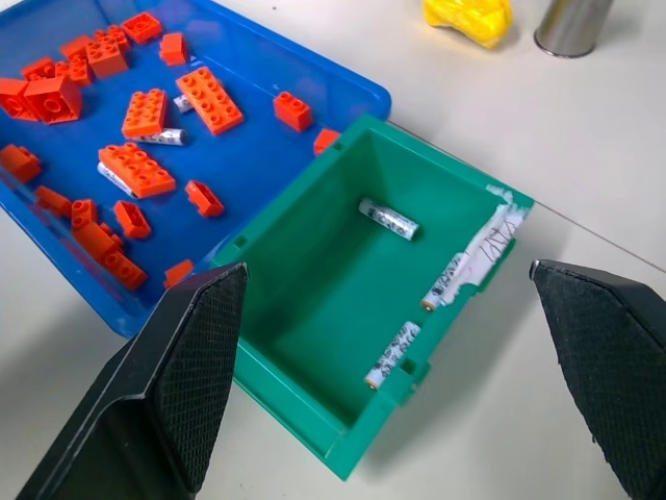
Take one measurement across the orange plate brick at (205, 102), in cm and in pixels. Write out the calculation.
Actual size ≈ 3.2 cm
Opposite edges: (196, 110), (224, 89)
Apparent size = √((224 − 196)² + (110 − 89)²) = 35 px
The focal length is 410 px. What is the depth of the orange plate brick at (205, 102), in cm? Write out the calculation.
Distance from the camera = focal length × actual size ÷ apparent size = 410 × 3.2 ÷ 35 = 37.5 cm
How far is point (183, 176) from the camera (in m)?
0.334
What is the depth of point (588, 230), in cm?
31.0
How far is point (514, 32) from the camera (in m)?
0.421
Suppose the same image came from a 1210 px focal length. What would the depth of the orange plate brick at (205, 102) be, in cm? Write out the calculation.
Distance from the camera = focal length × actual size ÷ apparent size = 1210 × 3.2 ÷ 35 = 110.6 cm
